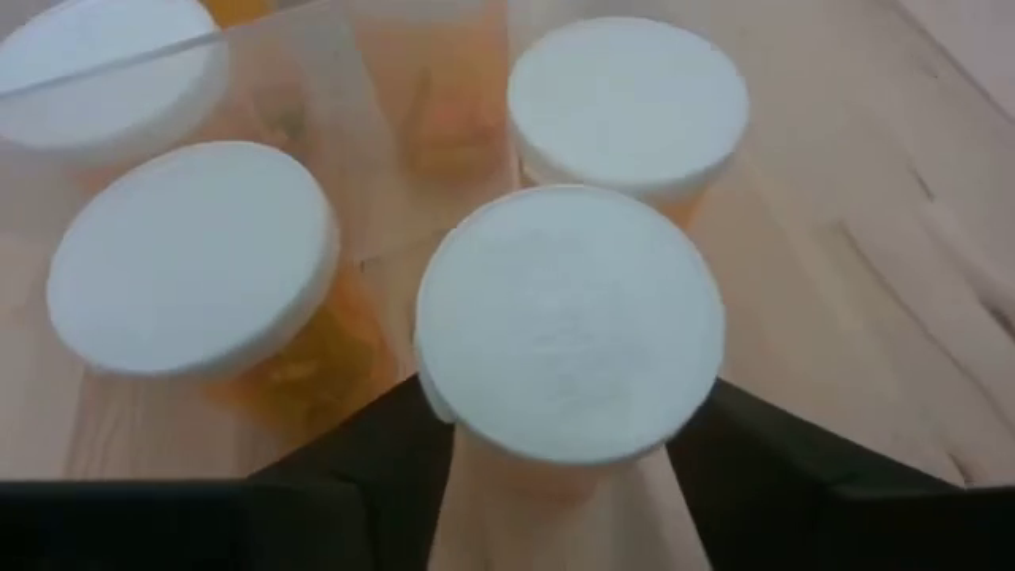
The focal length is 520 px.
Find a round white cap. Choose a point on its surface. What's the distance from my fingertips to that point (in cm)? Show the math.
Where the fingertips would meet: pixel (558, 375), depth ≈ 10.9 cm
Round white cap: pixel (625, 89), depth ≈ 9.6 cm
Forward = object depth − fingertip depth = 9.6 − 10.9 = -1.3 cm
Right of the fingertips ≈ 1.1 cm
Down from the fingertips ≈ -5.6 cm
Distance = √(forward² + right² + down²) = √((-1.3)² + 1.1² + (-5.6)²) = 5.9 cm
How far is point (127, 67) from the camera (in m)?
0.100
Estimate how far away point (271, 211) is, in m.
0.092
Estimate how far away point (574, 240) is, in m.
0.080
